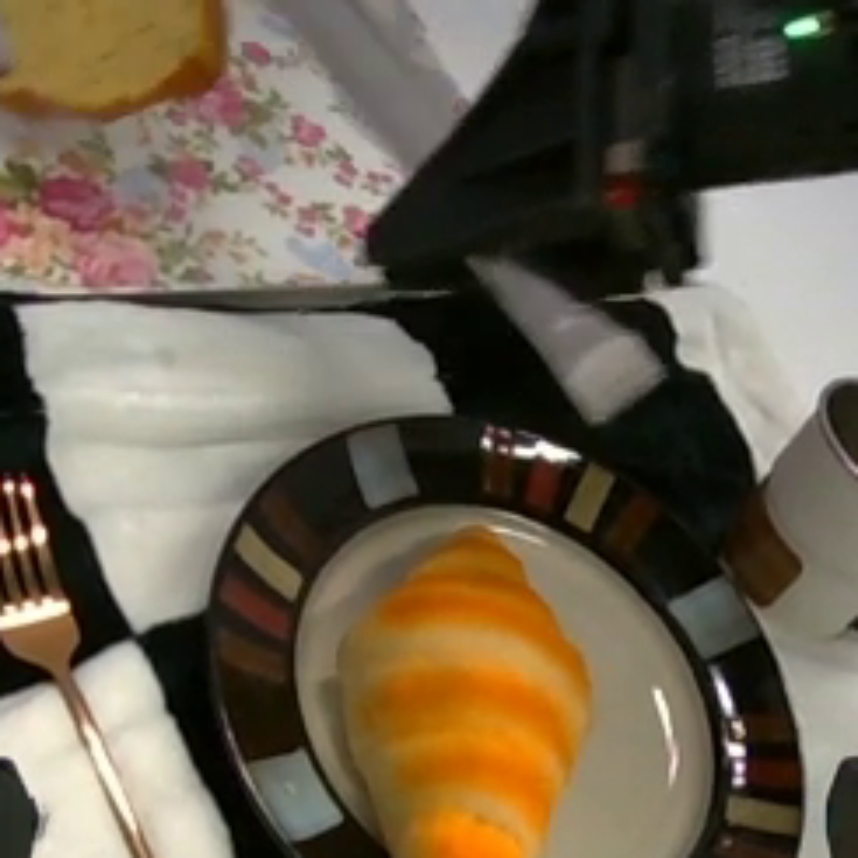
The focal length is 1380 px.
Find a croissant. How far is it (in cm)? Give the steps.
Location: (460, 670)
Opposite edges: (365, 780), (588, 698)
Size in the image = √((588 − 365)² + (780 − 698)²) = 238 px
Real size ≈ 7.5 cm
Distance from the camera = focal length × real size ÷ size in the image = 1380 × 7.5 ÷ 238 = 43.5 cm
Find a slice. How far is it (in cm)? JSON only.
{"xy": [110, 12], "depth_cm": 48.4}
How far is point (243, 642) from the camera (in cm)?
42.0
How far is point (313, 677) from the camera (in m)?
0.43
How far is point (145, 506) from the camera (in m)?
0.45
